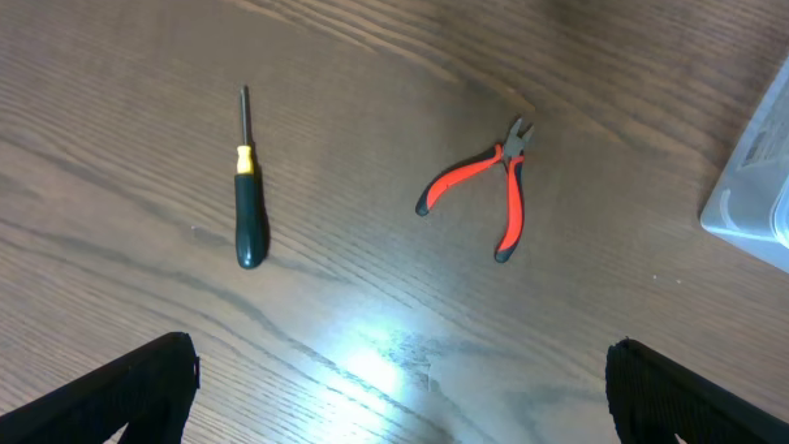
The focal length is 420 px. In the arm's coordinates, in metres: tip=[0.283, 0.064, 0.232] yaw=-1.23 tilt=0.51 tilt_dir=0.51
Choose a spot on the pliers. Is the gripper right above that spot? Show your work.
Pliers: at (505, 152)
Spot straight below the gripper: (428, 267)
Error right in the image ≈ 0.059 m
Error up in the image ≈ 0.091 m
Image right, in the arm's axes = (cos(yaw), sin(yaw)) = (cos(-1.23), sin(-1.23)) = (0.334, -0.942)
Image up, in the arm's axes = (-sin(yaw), cos(yaw)) = (0.942, 0.334)
Move = error right × image right + error up × image up = 0.059 × (0.334, -0.942) + 0.091 × (0.942, 0.334) = (0.105, -0.025) m
Target = tip + move = (0.283, 0.064) + (0.105, -0.025) = (0.388, 0.039) m
Distance to move = √(0.105² + (-0.025)²) = 0.108 m
Lined up (within 0.02 m)? 0.108 ≥ 0.02, so no
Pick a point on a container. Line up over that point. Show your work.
Container: at (759, 210)
Spot straight below the gripper: (428, 267)
Error right in the image ≈ 0.197 m
Error up in the image ≈ 0.044 m
Image right, in the arm's axes = (cos(yaw), sin(yaw)) = (cos(-1.23), sin(-1.23)) = (0.334, -0.942)
Image up, in the arm's axes = (-sin(yaw), cos(yaw)) = (0.942, 0.334)
Move = error right × image right + error up × image up = 0.197 × (0.334, -0.942) + 0.044 × (0.942, 0.334) = (0.107, -0.171) m
Target = tip + move = (0.283, 0.064) + (0.107, -0.171) = (0.390, -0.107) m
Distance to move = √(0.107² + (-0.171)²) = 0.202 m
Lined up before the move (within 0.02 m)? 0.202 ≥ 0.02, so no
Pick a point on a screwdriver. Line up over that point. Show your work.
Screwdriver: at (250, 215)
Spot straight below the gripper: (428, 267)
Error right in the image ≈ -0.142 m
Error up in the image ≈ 0.040 m
Image right, in the arm's axes = (cos(yaw), sin(yaw)) = (cos(-1.23), sin(-1.23)) = (0.334, -0.942)
Image up, in the arm's axes = (-sin(yaw), cos(yaw)) = (0.942, 0.334)
Move = error right × image right + error up × image up = -0.142 × (0.334, -0.942) + 0.040 × (0.942, 0.334) = (-0.010, 0.147) m
Target = tip + move = (0.283, 0.064) + (-0.010, 0.147) = (0.273, 0.211) m
Distance to move = √((-0.010)² + 0.147²) = 0.147 m
Lined up before the move (within 0.02 m)? 0.147 ≥ 0.02, so no
